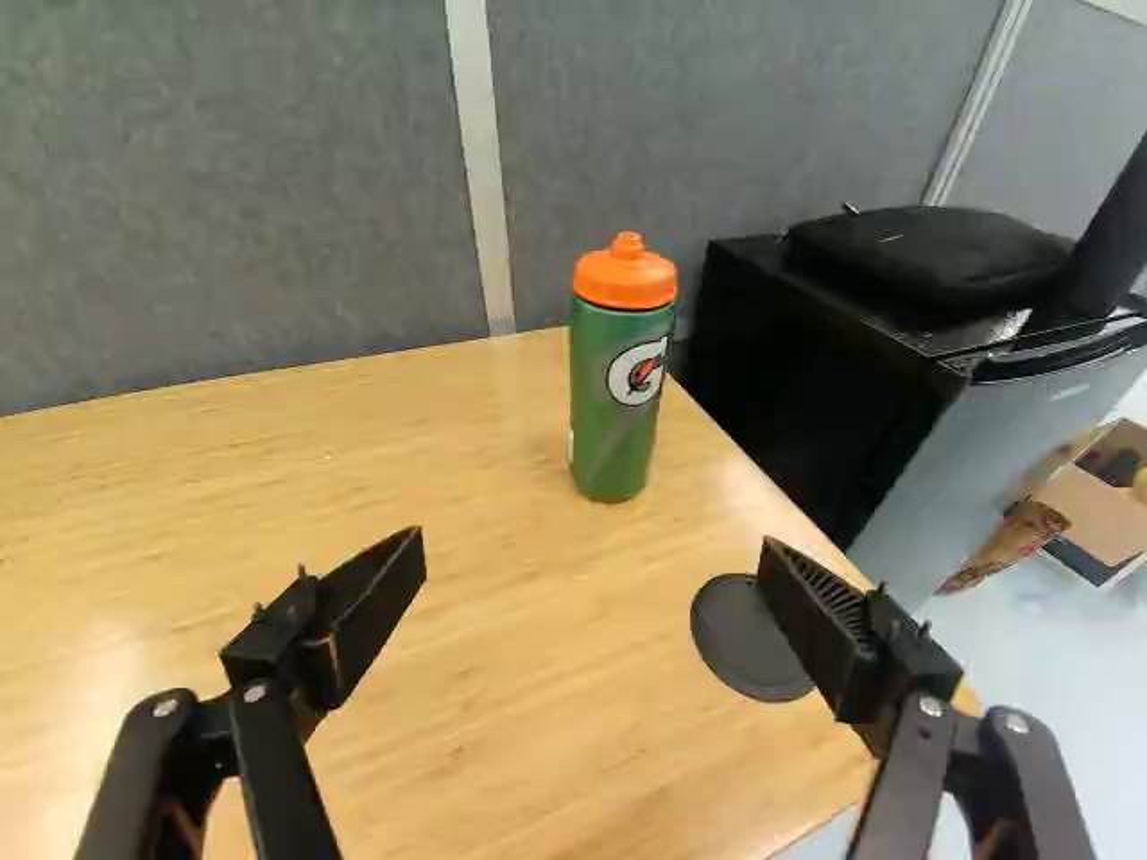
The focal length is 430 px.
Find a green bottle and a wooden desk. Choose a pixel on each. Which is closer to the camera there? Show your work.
Green bottle: at (612, 447), depth ≈ 35.5 cm
Wooden desk: at (215, 466), depth ≈ 42.4 cm
Comparison: 35.5 < 42.4
Answer: green bottle
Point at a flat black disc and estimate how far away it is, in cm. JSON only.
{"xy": [748, 636], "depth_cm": 31.9}
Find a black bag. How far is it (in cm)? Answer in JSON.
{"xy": [950, 257], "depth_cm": 50.4}
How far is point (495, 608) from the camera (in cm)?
33.2
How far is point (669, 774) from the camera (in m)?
0.26
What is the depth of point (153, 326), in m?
0.50
